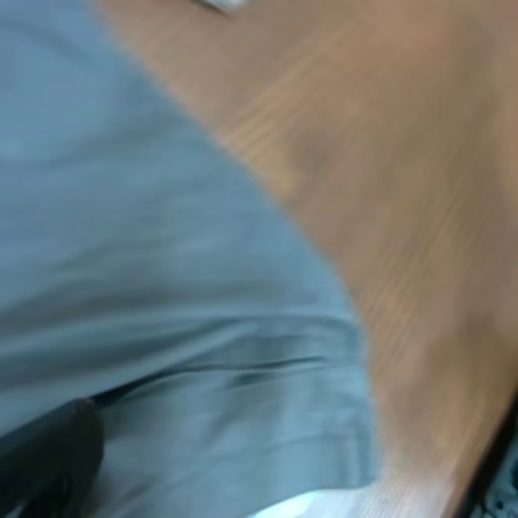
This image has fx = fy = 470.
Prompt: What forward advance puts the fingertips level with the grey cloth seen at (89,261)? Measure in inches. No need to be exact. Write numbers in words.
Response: eight inches

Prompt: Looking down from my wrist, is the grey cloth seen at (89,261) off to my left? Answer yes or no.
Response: yes

